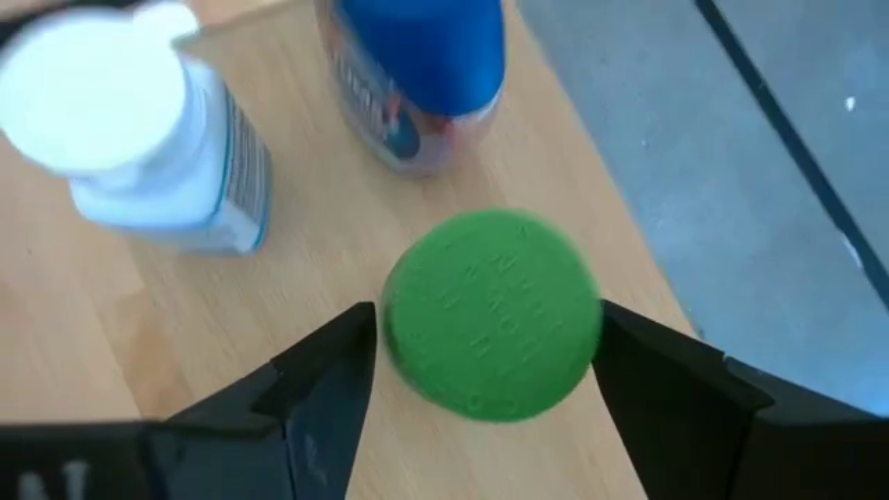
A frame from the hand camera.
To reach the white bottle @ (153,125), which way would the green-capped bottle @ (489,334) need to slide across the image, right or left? left
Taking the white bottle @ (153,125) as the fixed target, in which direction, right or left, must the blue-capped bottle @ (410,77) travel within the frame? left
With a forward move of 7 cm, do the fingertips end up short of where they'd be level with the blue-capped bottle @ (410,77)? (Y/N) N
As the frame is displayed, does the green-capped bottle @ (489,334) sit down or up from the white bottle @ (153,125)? down
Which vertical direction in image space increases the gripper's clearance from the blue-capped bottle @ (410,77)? down
